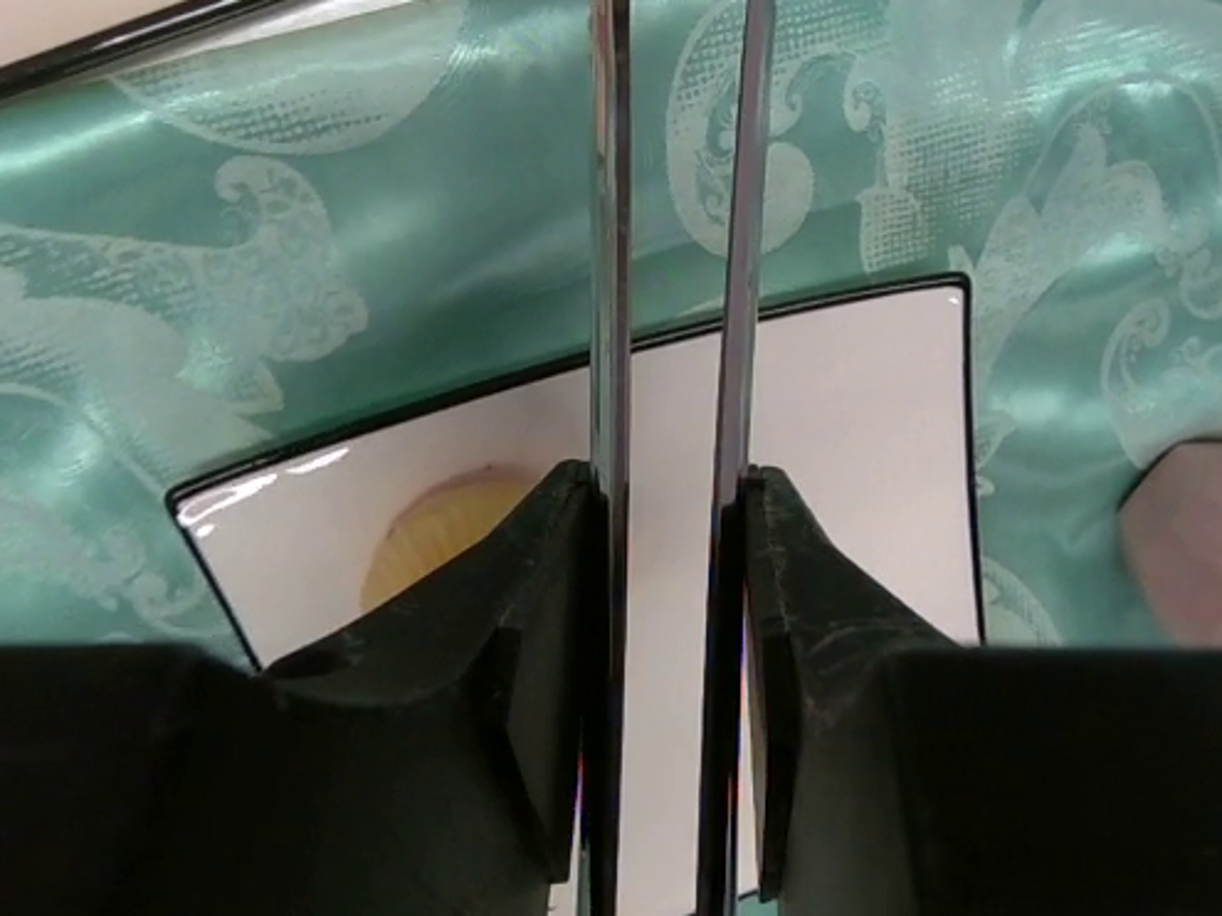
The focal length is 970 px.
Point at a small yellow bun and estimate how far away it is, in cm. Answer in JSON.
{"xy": [455, 517], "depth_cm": 24.0}
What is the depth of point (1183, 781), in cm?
3.0
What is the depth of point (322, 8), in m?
0.217
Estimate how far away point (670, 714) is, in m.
0.307
